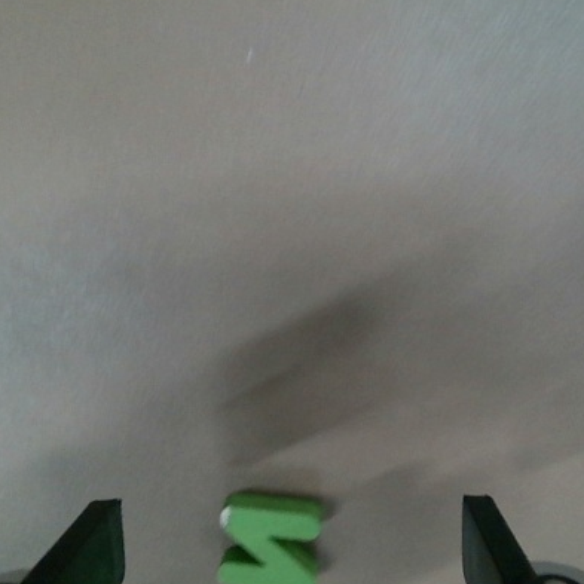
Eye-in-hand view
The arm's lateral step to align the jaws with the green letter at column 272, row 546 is 0.7 centimeters to the left.
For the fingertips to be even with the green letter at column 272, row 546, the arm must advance 1.4 centimeters.
